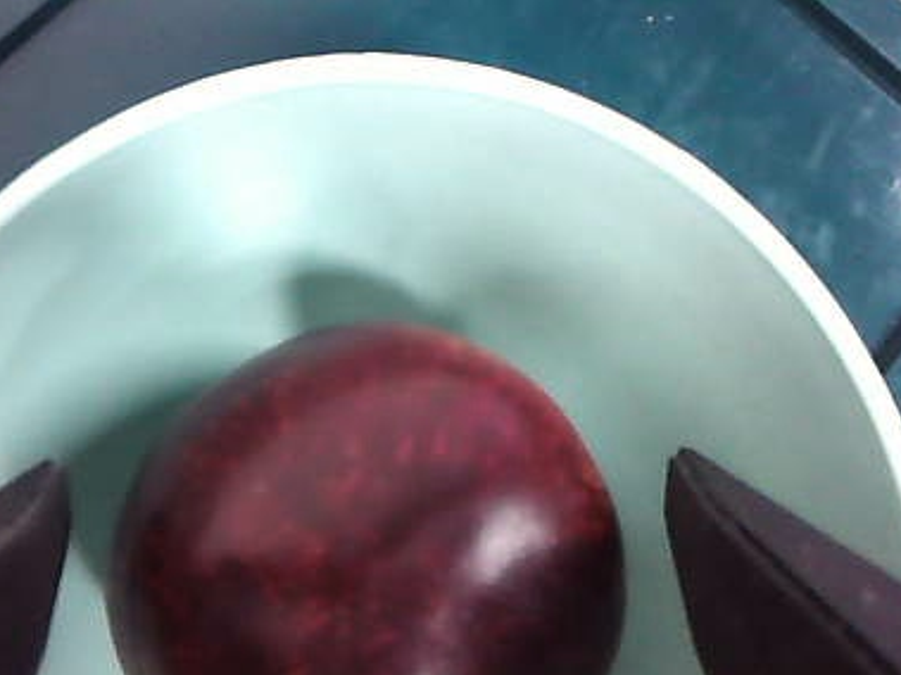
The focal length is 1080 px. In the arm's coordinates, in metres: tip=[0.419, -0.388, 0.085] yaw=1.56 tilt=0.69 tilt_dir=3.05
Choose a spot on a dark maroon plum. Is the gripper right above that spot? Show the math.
Dark maroon plum: at (367, 581)
Spot straight below the gripper: (380, 486)
Error right in the picture ≈ -0.003 m
Error up in the picture ≈ -0.010 m
Picture right, in the arm's axes = (cos(yaw), sin(yaw)) = (cos(1.56), sin(1.56)) = (0.011, 1.000)
Picture up, in the arm's axes = (-sin(yaw), cos(yaw)) = (-1.000, 0.011)
Move = error right × picture right + error up × picture up = -0.003 × (0.011, 1.000) + (-0.010) × (-1.000, 0.011) = (0.010, -0.003) m
Goal = tip + move = (0.419, -0.388) + (0.010, -0.003) = (0.429, -0.391) m
Length of the move = √(0.010² + (-0.003)²) = 0.010 m
Lined up (within 0.02 m)? 0.010 < 0.02, so yes
